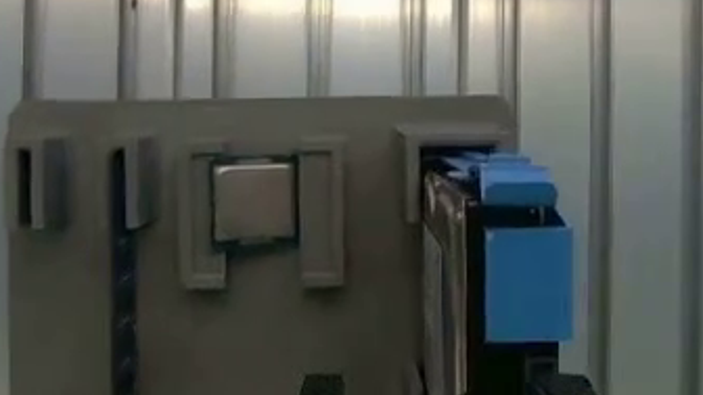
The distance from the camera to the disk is 7.5 inches.
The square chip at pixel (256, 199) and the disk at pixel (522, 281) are 6.4 inches apart.
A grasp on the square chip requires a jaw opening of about 1.3 inches.
